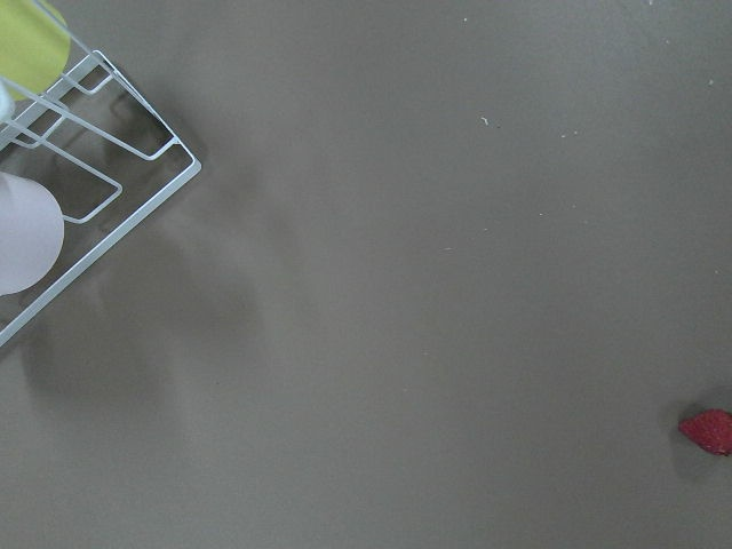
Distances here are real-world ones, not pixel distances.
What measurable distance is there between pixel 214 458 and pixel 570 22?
436mm

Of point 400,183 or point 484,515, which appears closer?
point 484,515

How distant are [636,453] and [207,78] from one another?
1.430ft

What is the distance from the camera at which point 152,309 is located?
414 mm

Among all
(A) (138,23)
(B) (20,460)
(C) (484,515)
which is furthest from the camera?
(A) (138,23)

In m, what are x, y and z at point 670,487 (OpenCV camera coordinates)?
(0.212, 0.147, 0.369)

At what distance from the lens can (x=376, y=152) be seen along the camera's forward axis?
419 mm

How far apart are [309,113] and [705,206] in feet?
1.016

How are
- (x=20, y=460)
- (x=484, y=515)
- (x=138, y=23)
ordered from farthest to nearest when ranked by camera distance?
(x=138, y=23) → (x=20, y=460) → (x=484, y=515)

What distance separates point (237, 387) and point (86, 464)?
0.423ft

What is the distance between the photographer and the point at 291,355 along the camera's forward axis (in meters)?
0.402

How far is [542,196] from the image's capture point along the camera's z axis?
40.4 centimetres

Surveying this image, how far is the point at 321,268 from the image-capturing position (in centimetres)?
40.9

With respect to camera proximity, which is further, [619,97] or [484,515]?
[619,97]

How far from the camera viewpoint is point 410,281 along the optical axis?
403 mm

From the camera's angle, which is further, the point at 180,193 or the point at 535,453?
the point at 180,193

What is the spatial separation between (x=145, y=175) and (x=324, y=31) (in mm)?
187

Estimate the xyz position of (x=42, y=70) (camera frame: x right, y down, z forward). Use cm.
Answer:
(-21.2, -13.6, 34.7)

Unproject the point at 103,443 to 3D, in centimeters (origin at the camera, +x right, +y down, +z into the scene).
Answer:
(-19.9, 12.6, 40.3)

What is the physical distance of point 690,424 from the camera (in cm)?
36.4

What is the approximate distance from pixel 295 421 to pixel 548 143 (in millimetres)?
285

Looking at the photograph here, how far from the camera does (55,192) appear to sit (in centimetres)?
43.2

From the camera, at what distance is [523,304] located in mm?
394
